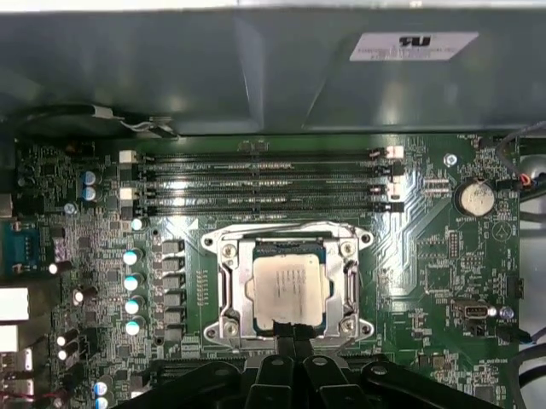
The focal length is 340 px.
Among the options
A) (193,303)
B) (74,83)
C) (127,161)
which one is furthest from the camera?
(193,303)

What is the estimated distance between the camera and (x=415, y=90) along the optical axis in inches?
5.18

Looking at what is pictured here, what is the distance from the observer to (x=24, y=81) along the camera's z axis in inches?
4.64

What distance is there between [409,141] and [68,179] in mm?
209

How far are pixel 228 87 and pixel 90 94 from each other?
59mm

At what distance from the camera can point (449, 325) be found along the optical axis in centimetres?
21.0

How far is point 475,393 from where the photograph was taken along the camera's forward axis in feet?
0.696

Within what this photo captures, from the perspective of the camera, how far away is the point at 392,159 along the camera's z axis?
19.1 centimetres

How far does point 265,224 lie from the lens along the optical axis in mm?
205

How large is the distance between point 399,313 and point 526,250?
0.328 ft

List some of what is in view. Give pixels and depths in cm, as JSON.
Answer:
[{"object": "socket", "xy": [290, 285], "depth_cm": 19.9}, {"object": "white sticker", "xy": [414, 44], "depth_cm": 9.1}]

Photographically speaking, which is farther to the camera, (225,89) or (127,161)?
(127,161)

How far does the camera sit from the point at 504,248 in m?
0.209

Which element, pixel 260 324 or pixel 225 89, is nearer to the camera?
pixel 225 89

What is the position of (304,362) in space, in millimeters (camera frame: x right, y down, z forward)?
(11, 53, 116)

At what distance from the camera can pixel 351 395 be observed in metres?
0.088

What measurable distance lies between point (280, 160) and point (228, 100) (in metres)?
0.064

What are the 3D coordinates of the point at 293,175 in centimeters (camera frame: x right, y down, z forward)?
(1.3, -2.0, 20.3)
